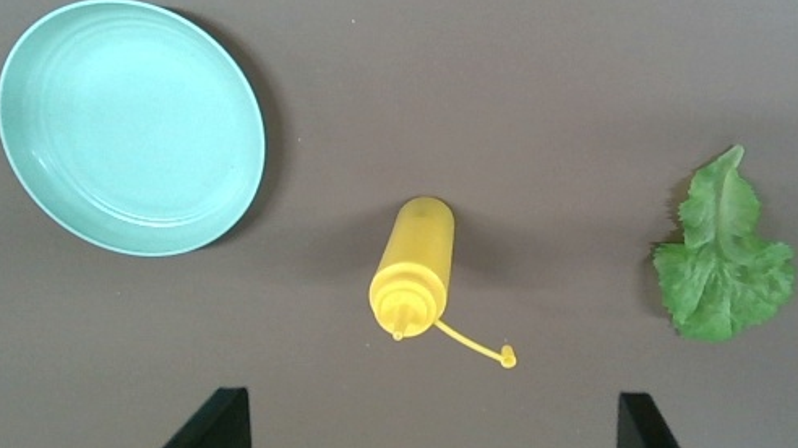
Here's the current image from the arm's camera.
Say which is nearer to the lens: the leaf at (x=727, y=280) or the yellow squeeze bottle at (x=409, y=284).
the yellow squeeze bottle

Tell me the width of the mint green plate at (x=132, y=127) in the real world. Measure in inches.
7.8 in

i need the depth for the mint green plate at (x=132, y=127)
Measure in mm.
487 mm

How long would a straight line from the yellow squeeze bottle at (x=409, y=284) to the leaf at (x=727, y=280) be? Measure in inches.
11.5 in

